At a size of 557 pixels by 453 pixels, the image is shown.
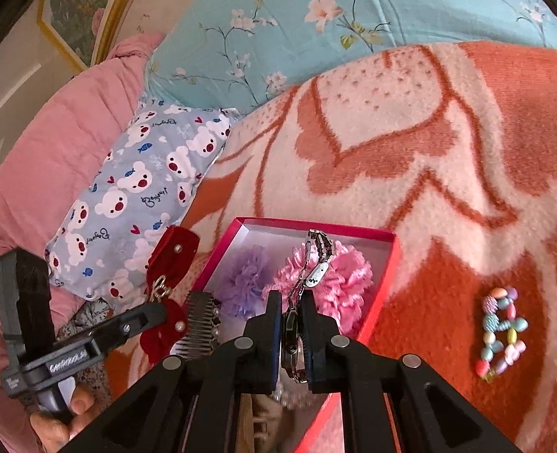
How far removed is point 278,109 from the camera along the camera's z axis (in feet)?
1.31

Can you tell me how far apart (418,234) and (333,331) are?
0.14m

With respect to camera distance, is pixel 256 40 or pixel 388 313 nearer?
pixel 388 313

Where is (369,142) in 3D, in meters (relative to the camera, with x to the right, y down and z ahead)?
(0.109, -0.102, 0.257)

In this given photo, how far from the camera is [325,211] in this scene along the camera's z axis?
25.2 centimetres

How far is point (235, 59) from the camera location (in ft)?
1.24

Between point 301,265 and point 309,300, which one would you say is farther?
point 301,265

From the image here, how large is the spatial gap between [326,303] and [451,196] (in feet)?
0.50

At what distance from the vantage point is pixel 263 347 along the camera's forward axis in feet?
0.26

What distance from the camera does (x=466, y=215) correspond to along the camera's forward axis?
0.16m

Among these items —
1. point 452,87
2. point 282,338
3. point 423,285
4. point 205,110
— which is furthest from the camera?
point 205,110

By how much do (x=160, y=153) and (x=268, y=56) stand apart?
28.7 centimetres

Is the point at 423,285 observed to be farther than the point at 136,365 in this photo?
No

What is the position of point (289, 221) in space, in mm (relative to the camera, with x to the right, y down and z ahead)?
(11, -5, 240)

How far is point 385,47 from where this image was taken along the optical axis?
0.26 metres

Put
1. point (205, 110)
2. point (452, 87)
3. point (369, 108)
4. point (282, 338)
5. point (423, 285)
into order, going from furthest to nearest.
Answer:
point (205, 110)
point (369, 108)
point (452, 87)
point (423, 285)
point (282, 338)

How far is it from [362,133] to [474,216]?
173 millimetres

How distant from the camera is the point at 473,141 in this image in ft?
0.57

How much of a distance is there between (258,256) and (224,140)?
39.3 centimetres

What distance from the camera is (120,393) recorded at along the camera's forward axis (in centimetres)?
28.4

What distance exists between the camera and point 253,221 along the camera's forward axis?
11.45 inches

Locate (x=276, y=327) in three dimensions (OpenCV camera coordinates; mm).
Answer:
(-1, 40, 88)

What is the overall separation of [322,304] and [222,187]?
346 millimetres
